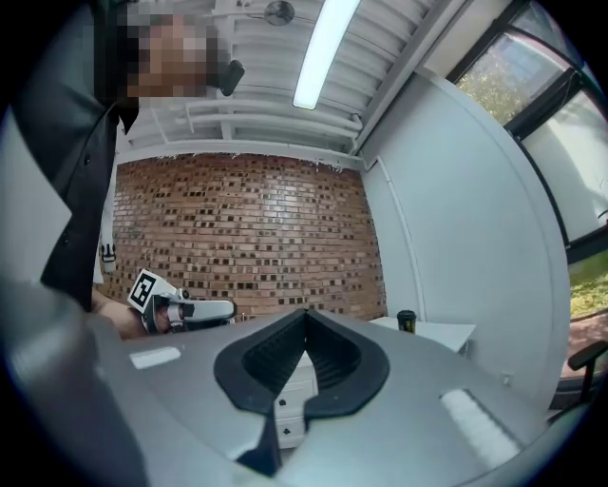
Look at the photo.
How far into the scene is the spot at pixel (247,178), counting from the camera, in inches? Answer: 50.1 inches from the camera.
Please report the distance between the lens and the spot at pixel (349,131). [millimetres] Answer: Somewhere near 1345 millimetres.
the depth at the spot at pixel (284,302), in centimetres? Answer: Looks like 102.6 centimetres.
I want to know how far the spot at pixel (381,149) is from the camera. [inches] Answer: Estimated at 51.3 inches.
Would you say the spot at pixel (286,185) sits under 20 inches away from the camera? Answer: No
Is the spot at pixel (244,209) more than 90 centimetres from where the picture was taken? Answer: Yes
